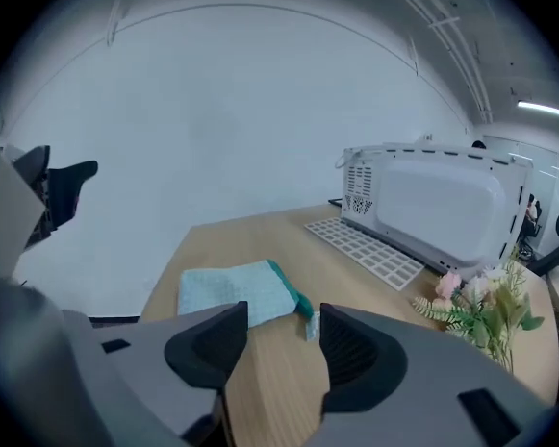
(1) Camera distance of the pouch @ <238, 291>? Tell me briefly.
Solution: Maybe 217 millimeters.
(2) Is the spot at <395, 306> less than 400 millimeters away from where the picture was taken? (yes/no)
Solution: Yes.
(3) Looking at this photo, what's the depth of the spot at <381, 273>? Tell me briefly.
Solution: The depth is 245 millimeters.
(4) What's the distance between the spot at <381, 273> and the pouch @ <238, 291>? Tell me briefly.
Solution: About 274 millimeters, straight-line.
(5) I'd like the distance from the camera to the spot at <352, 108>. Tell me briefly.
Solution: Depth: 761 millimeters.
(6) distance camera the spot at <190, 216>
Tell me briefly.
Solution: Looks like 725 millimeters.
(7) How far off is the spot at <352, 108> from the spot at <352, 290>? Tell me briefly.
Solution: Around 1094 millimeters, point to point.
(8) 1100 millimeters — is the spot at <272, 109> closer than that to the camera? (yes/no)
Solution: Yes.
